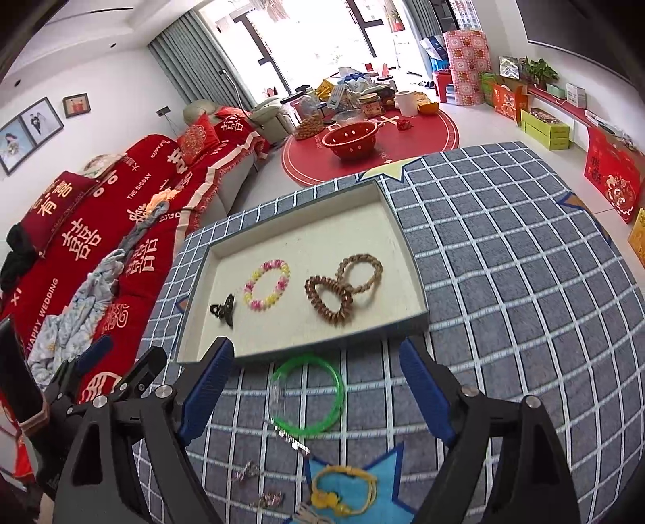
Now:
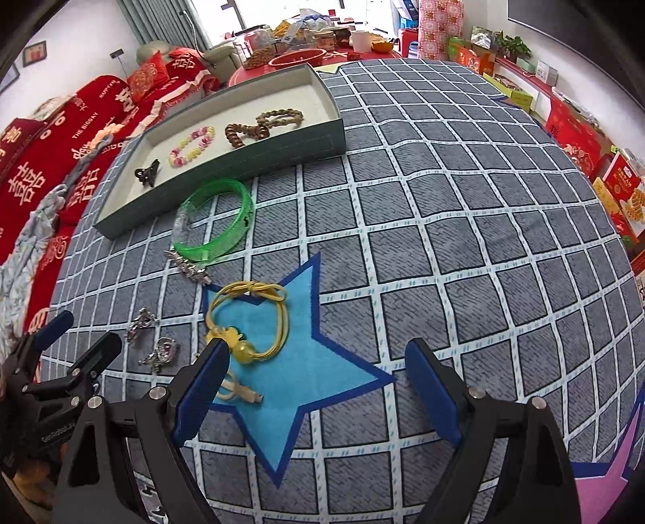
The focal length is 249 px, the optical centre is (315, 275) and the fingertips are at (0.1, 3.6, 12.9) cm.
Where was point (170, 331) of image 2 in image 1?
[275, 483]
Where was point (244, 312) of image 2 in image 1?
[341, 482]
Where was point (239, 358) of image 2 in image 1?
[339, 514]
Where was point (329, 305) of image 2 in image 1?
[407, 483]
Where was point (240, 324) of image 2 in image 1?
[338, 490]
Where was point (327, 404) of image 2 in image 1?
out of view
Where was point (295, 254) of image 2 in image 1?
[383, 442]
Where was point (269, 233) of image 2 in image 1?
[360, 419]
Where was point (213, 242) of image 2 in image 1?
[313, 428]
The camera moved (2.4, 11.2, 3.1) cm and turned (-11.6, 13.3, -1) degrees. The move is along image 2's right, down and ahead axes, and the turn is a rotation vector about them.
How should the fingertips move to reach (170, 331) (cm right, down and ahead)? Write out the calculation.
In image 1: (275, 483)
Lens distortion: too large to triangulate
Depth by eye ≈ 15.5 cm
Right of the camera ≈ -10.5 cm
Down from the camera ≈ 4.1 cm
Offset = (right, down, depth) − fingertips = (-10.5, 4.1, 15.5) − (0.1, 3.6, 12.9) = (-10.6, 0.5, 2.6) cm
Would the fingertips close on that exact spot? no
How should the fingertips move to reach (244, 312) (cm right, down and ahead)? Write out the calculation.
In image 1: (341, 482)
Lens distortion: too large to triangulate
Depth by eye ≈ 14.9 cm
Right of the camera ≈ -4.4 cm
Down from the camera ≈ 2.3 cm
Offset = (right, down, depth) − fingertips = (-4.4, 2.3, 14.9) − (0.1, 3.6, 12.9) = (-4.5, -1.3, 2.0) cm
Would the fingertips close on that exact spot? no
